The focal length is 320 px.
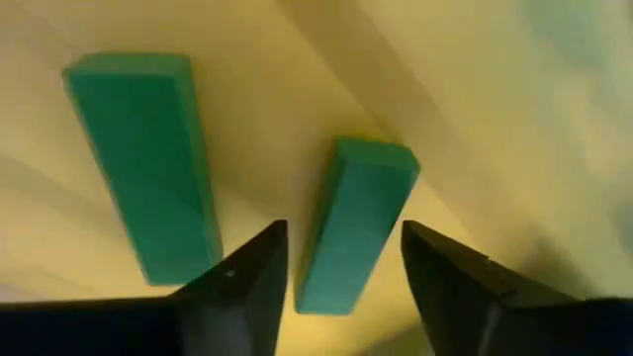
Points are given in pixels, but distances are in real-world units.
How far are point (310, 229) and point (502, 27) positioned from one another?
0.301 ft

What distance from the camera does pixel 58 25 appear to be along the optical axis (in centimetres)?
8.0

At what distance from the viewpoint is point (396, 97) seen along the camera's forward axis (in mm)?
98

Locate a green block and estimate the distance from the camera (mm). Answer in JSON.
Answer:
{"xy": [353, 226], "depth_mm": 109}

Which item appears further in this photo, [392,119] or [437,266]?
[392,119]

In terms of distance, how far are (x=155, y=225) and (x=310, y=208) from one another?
0.052m

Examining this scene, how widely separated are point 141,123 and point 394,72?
0.224 ft

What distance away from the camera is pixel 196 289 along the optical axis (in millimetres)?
62

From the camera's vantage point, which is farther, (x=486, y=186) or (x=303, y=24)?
(x=486, y=186)

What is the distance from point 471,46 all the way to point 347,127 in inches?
1.66

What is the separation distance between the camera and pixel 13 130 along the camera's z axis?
0.094 meters

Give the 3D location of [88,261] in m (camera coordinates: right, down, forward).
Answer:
(-0.094, 0.033, 0.127)

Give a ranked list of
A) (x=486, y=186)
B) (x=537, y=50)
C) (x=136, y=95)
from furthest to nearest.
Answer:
(x=486, y=186)
(x=537, y=50)
(x=136, y=95)

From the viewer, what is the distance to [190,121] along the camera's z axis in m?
0.082

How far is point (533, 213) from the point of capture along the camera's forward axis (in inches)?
5.25

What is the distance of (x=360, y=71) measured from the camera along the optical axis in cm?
9.2

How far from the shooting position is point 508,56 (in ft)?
0.311

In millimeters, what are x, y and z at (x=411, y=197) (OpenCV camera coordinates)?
(33, 7, 122)
